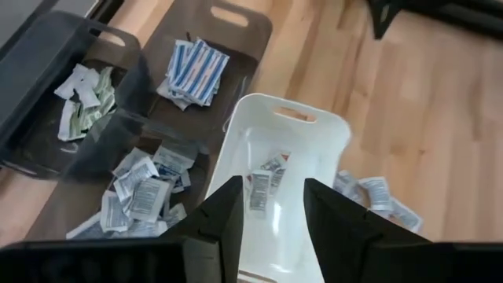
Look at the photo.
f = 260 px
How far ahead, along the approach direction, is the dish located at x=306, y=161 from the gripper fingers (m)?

Approx. 0.236 meters.

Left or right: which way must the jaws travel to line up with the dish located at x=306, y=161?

Easy: right.

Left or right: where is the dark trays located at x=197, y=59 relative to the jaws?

left

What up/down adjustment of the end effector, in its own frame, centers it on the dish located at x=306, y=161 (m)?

The gripper should go 0.091 meters down.

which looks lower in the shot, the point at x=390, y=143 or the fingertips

In the shot, the fingertips appear lower than the point at x=390, y=143.

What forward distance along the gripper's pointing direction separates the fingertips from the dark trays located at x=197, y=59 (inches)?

Estimated 11.6 inches.

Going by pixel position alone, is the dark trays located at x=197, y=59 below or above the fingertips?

In the image, the dark trays located at x=197, y=59 is above the fingertips.

